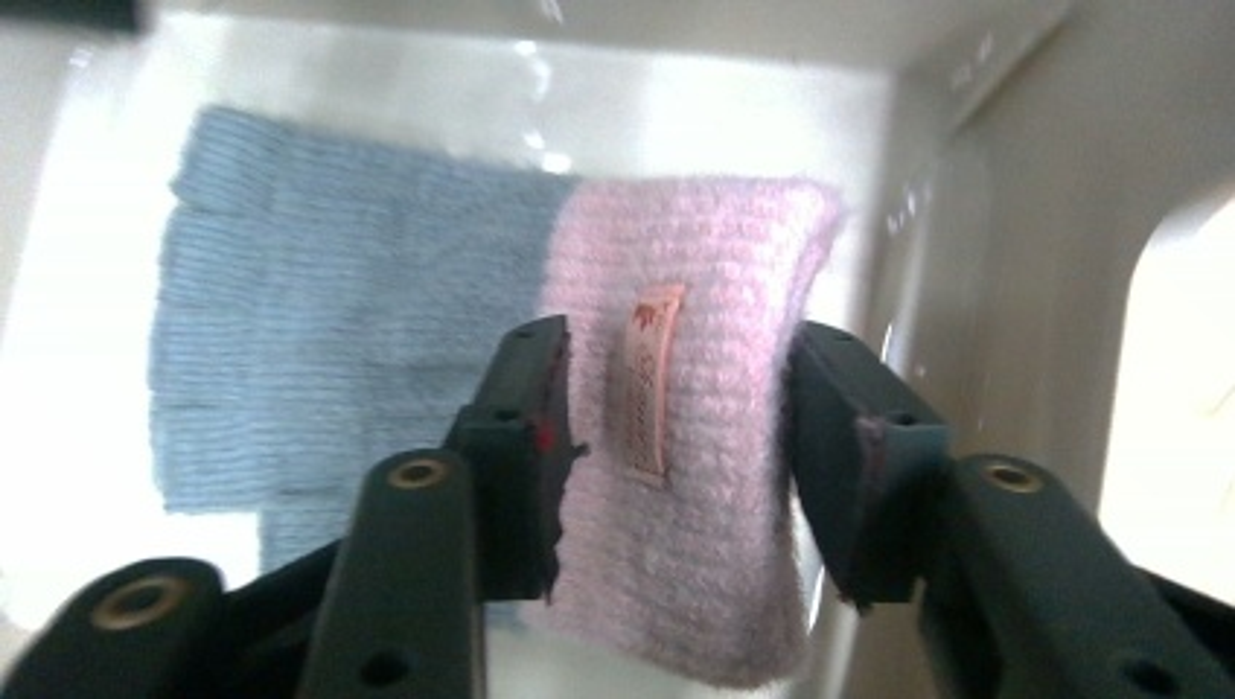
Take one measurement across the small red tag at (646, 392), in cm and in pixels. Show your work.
Real span ~ 3.0 cm
Opposite edges: (639, 477), (656, 286)
Span in the image = sqrt((656 - 639)**2 + (477 - 286)**2) = 192 px
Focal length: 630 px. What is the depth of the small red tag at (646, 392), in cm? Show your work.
Distance = focal length * real span / span in the image = 630 * 3.0 / 192 = 9.8 cm
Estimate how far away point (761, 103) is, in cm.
15.0
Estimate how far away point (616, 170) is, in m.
0.153
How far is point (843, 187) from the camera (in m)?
0.145
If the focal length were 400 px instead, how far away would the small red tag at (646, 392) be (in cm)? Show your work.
Distance = focal length * real span / span in the image = 400 * 3.0 / 192 = 6.2 cm
